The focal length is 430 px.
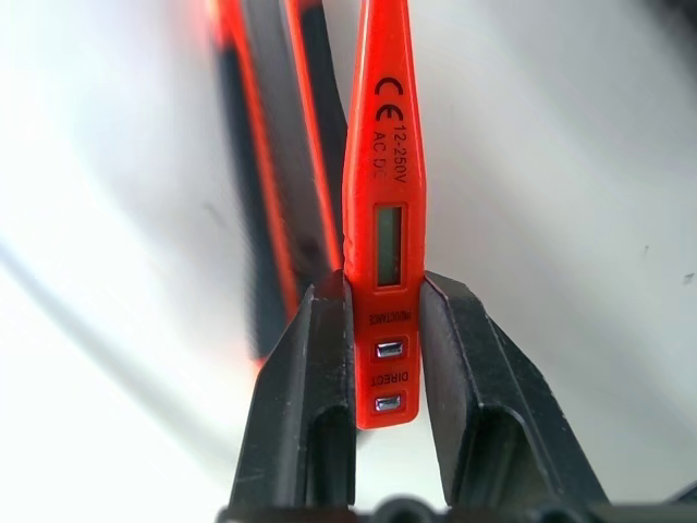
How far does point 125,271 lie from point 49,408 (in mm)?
53

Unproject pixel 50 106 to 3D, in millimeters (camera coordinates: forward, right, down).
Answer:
(113, -79, -42)

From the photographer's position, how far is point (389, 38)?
0.081 meters

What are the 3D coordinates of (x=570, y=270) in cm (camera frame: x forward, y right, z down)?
(12.8, 6.7, 0.2)

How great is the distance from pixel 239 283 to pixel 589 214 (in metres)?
0.104

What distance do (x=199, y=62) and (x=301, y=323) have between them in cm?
7.6

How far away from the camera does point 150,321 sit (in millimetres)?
126

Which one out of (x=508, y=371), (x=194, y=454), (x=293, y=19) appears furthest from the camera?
(x=194, y=454)

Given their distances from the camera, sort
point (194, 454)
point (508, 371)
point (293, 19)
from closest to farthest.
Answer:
point (508, 371), point (293, 19), point (194, 454)

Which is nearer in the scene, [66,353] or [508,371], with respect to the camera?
[508,371]

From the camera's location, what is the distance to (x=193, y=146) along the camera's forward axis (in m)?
0.114

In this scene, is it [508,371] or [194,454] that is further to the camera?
[194,454]

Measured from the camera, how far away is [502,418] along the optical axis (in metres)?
0.061

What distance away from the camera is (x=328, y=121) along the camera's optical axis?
113mm

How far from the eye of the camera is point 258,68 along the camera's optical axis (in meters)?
0.111

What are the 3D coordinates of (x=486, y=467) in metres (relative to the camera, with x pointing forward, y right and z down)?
(0.065, 0.021, 0.031)

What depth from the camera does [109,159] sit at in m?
0.116

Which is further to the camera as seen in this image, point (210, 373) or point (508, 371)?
point (210, 373)

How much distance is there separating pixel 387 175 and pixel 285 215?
0.131ft

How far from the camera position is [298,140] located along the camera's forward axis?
0.373 feet

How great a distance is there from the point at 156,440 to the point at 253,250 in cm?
7.0

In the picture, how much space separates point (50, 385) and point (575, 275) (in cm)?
16.3

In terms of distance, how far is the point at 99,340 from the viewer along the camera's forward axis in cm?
12.8
